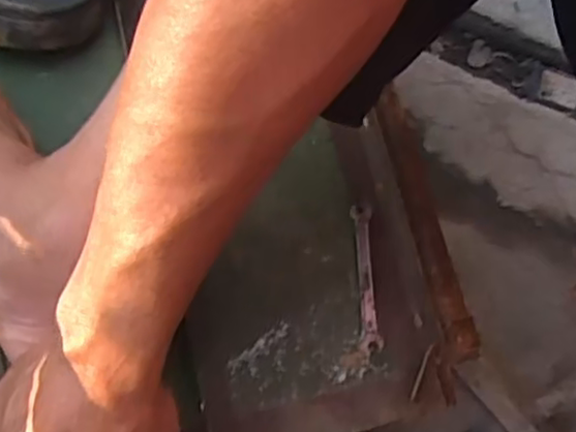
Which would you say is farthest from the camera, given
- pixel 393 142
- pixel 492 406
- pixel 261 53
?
pixel 492 406

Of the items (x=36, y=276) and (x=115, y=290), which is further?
(x=36, y=276)

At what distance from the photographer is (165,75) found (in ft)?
0.81

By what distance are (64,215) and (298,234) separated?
17.7 centimetres

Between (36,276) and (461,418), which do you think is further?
(461,418)

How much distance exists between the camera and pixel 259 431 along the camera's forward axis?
43.2 cm

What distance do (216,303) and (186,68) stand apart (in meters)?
0.23

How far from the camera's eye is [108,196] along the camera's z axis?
0.28m

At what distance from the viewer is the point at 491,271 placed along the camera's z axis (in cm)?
79.2

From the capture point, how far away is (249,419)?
0.43 m

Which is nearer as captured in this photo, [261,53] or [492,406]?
[261,53]

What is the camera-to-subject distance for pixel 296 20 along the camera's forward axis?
23.0cm

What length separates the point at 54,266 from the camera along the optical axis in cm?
35.1

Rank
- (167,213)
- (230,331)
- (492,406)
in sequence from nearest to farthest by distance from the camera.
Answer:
1. (167,213)
2. (230,331)
3. (492,406)

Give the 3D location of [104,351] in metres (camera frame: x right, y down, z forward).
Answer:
(-0.077, 0.057, 0.294)

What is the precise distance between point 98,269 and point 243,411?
18.4cm

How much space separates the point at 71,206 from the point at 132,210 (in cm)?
8.5

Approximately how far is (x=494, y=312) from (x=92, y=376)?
22.58 inches

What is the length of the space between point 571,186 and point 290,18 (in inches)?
26.72

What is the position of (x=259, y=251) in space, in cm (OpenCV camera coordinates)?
(-1.9, 2.4, 46.5)

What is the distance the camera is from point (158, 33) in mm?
248

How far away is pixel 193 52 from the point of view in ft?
0.78

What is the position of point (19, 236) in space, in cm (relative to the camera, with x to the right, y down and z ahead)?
(-13.3, 1.0, 34.7)
